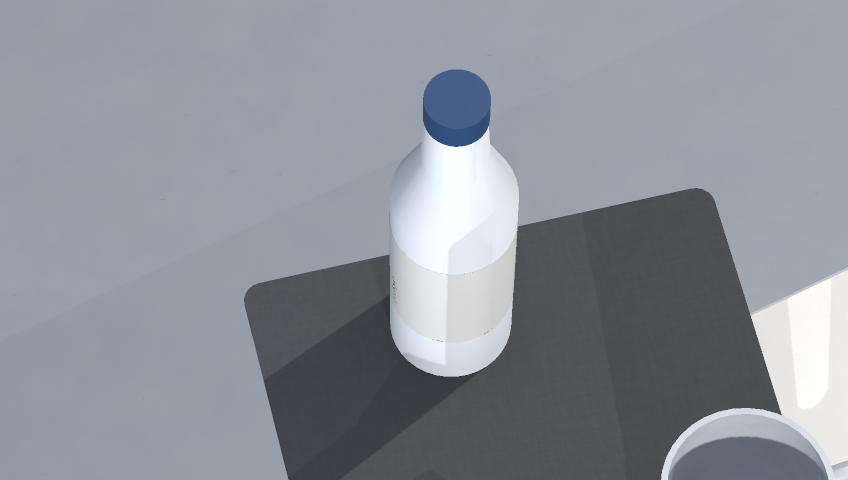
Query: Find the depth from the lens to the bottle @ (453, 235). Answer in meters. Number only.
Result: 1.80
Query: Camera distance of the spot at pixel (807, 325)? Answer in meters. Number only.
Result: 1.95
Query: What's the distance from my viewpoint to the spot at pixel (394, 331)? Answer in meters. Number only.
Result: 1.93
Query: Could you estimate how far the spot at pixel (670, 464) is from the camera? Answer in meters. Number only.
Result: 1.80
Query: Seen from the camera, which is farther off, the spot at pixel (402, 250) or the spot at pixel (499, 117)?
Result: spot at pixel (499, 117)
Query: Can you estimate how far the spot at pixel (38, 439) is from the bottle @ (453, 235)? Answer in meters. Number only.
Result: 0.83
